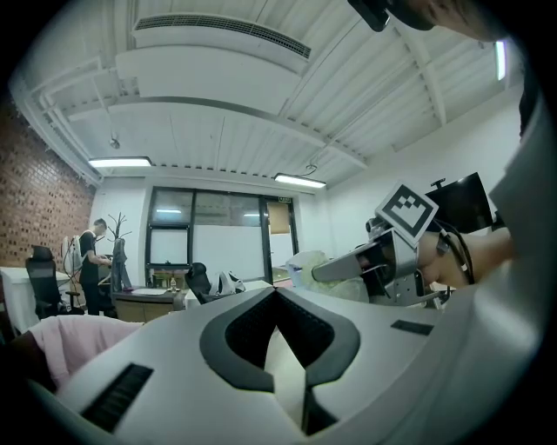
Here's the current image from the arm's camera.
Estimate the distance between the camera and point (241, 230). The distance from the camera to point (241, 230) comes out to 305 cm.
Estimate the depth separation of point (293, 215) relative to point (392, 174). Measured from the camera, point (293, 215) sits behind point (392, 174) by 162 cm.
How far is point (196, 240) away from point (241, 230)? Going straight from point (196, 240) to point (241, 230) covers 104 cm.
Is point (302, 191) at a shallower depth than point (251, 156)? no
